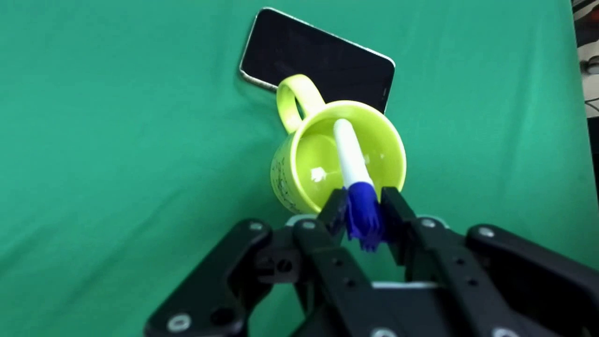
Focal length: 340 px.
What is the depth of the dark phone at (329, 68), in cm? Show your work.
Actual size ≈ 14.6 cm
Endpoints: (248, 40), (389, 90)
Size in pixels = sqrt((389 - 248)^2 + (90 - 40)^2) = 150 px
Depth = focal length * actual size / size in pixels = 340 * 14.6 / 150 = 33.1 cm
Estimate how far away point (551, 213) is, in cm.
39.0
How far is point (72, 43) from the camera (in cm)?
28.5
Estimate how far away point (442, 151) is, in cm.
36.3
